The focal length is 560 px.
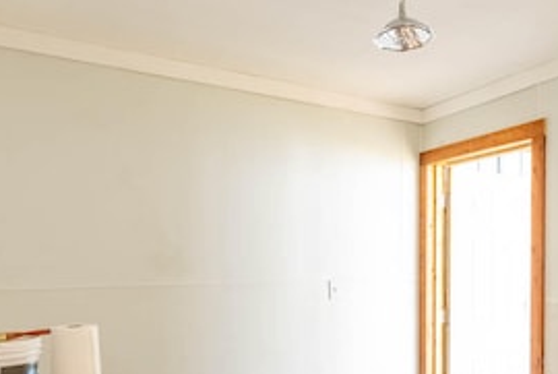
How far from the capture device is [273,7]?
230 centimetres

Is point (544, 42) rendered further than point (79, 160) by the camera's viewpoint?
No

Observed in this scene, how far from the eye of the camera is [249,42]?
267cm

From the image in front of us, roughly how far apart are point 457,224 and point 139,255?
73.1 inches

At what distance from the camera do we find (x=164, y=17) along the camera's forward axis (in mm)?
2502

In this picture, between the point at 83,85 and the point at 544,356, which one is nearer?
the point at 544,356

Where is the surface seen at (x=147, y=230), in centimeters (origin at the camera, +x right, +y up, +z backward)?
(-57, -22, -284)

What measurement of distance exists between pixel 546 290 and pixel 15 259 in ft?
7.62

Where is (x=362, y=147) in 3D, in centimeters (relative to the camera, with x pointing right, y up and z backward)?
(51, 22, -333)

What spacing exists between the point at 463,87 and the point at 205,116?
1357 millimetres

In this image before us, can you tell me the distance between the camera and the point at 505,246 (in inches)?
140

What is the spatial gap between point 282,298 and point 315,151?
831 millimetres

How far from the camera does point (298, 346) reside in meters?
3.04

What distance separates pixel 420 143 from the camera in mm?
3486

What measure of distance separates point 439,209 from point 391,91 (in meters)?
0.77

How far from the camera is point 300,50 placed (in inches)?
106

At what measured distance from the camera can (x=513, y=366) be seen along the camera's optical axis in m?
3.52

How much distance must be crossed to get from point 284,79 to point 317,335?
1.39 m

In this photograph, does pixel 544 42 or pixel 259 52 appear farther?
pixel 259 52

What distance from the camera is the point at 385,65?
2788mm

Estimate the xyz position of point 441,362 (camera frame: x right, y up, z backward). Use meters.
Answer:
(1.01, -1.10, -3.27)
